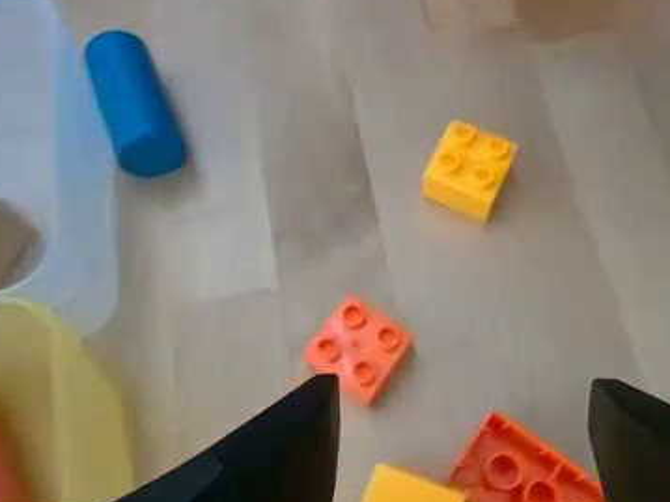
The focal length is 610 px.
Suppose the long orange block at pixel (x=540, y=501) is pushed on its left side, camera view. Does it slide toward the blue cylinder at pixel (x=133, y=103)? -> No
After a quarter turn clockwise of the image, which of the long orange block at pixel (x=540, y=501) or the blue cylinder at pixel (x=133, y=103) lies closer to the left edge? -> The long orange block
Printed on a clear overhead transparency and flipped over, which side of the blue cylinder at pixel (x=133, y=103) would the long orange block at pixel (x=540, y=501) show up on, right or left? -> Left
